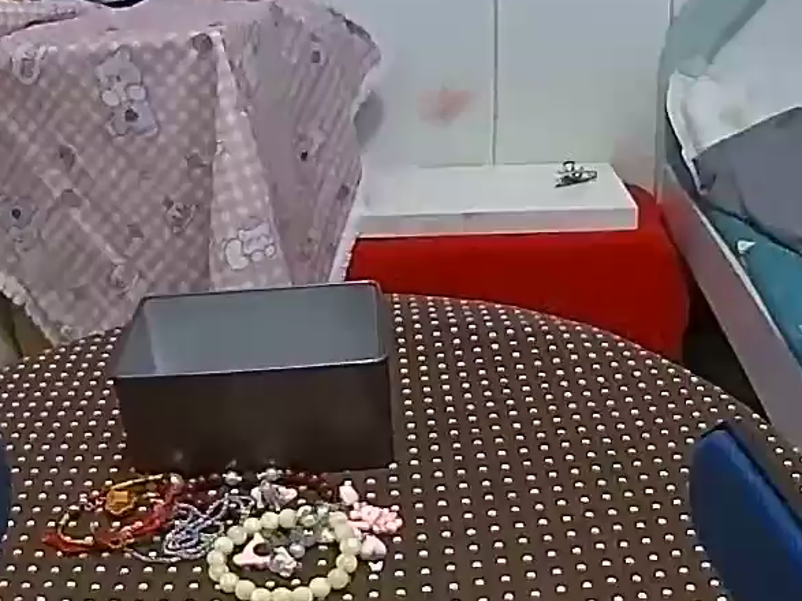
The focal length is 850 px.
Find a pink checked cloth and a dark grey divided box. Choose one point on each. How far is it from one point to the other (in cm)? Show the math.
Pink checked cloth: pixel (157, 145), depth ≈ 117.9 cm
Dark grey divided box: pixel (226, 379), depth ≈ 41.2 cm
Offset in the image plane ≈ 26.3 cm
Depth offset = 117.9 - 41.2 = 76.7 cm
Distance = sqrt(offset in the image plane^2 + depth offset^2) = sqrt(26.3^2 + 76.7^2) = 81.1 cm
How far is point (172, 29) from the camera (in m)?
1.204
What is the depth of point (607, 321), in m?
1.612
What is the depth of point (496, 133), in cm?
187.4
